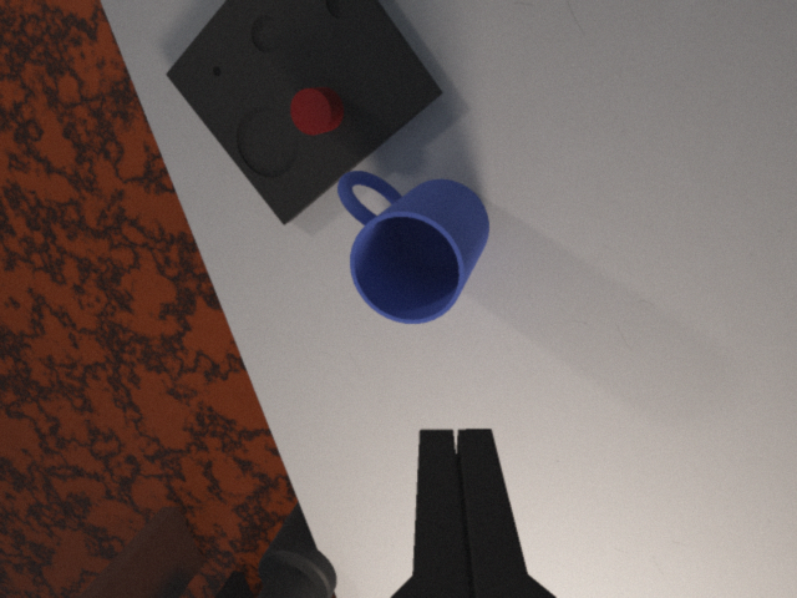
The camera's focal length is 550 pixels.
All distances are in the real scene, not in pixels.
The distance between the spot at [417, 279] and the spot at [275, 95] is 7 inches.
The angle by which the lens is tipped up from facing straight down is 29°.
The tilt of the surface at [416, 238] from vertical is 90°.
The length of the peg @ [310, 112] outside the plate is 1 inch.
